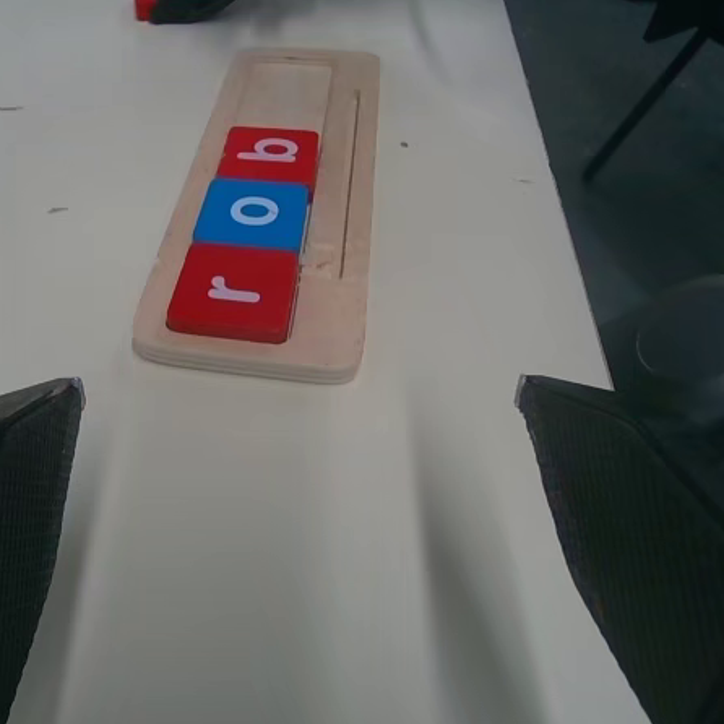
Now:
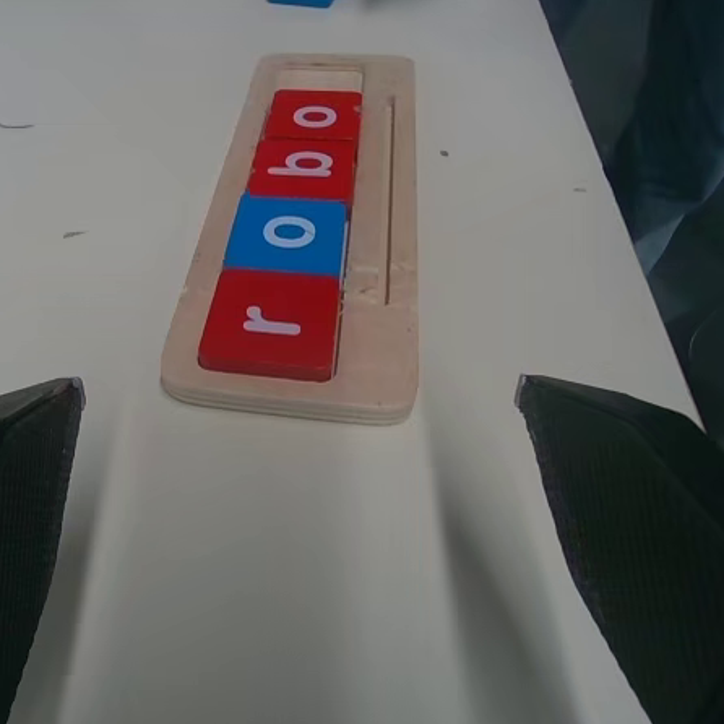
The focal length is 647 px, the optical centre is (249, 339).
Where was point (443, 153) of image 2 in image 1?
[403, 144]
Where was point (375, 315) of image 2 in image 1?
[329, 287]
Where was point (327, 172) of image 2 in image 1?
[292, 158]
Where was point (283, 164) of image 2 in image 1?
[252, 150]
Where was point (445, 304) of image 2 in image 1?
[394, 280]
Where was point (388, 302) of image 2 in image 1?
[342, 276]
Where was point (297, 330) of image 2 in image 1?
[257, 298]
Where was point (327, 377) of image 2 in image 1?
[282, 340]
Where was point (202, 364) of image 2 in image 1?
[169, 327]
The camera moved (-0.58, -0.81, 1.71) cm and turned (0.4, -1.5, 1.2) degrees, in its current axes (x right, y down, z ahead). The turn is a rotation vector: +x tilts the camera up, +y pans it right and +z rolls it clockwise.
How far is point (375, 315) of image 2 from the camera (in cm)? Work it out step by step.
In image 1: (329, 287)
Lens distortion: small
Corrected for the turn = (329, 287) rotated by (-0.4, 1.5, -1.2) degrees = (345, 290)
Disparity in x = 345 - 375 = -30 px
Pixels from centre = 345 - 249 = 96 px
Depth = (focal length * move right - pixels from centre * move ahead) / disparity = (647 * (-0.58) - 96 * 1.71) / (-30) = (-375.26 - 164.16) / (-30) = -539.42 / (-30) = 18.0 cm
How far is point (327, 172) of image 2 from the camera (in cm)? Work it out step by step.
In image 1: (292, 158)
Lens distortion: small
Corrected for the turn = (292, 158) rotated by (-0.4, 1.5, -1.2) degrees = (305, 161)
Disparity in x = 305 - 327 = -22 px
Pixels from centre = 305 - 249 = 56 px
Depth = (focal length * move right - pixels from centre * move ahead) / disparity = (647 * (-0.58) - 56 * 1.71) / (-22) = (-375.26 - 95.76) / (-22) = -471.02 / (-22) = 21.4 cm
